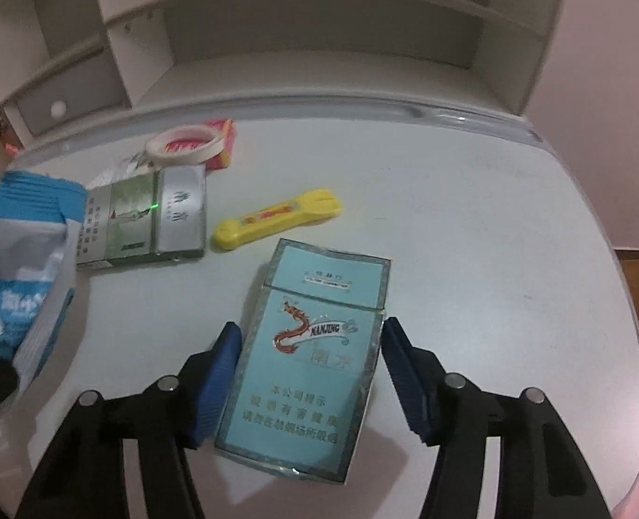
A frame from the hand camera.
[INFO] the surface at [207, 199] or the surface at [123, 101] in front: the surface at [207, 199]
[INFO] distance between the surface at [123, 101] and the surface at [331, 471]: 0.411 m
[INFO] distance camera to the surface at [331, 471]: 0.086 m
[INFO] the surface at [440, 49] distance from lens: 0.319 m
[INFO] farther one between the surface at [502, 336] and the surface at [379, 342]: the surface at [502, 336]
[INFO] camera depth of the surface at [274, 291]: 0.119 m
